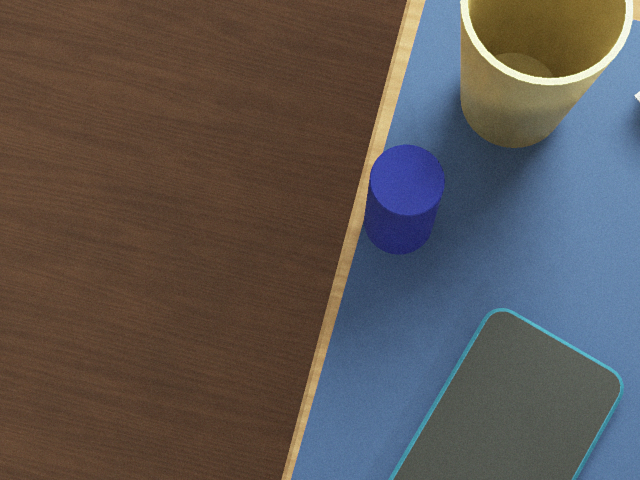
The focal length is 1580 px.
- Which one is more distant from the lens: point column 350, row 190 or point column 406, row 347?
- point column 350, row 190
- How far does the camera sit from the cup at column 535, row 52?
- around 78.3 cm
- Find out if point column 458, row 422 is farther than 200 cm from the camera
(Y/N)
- N
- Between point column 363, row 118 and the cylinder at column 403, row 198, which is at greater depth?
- point column 363, row 118
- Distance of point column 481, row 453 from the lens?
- around 73.1 cm
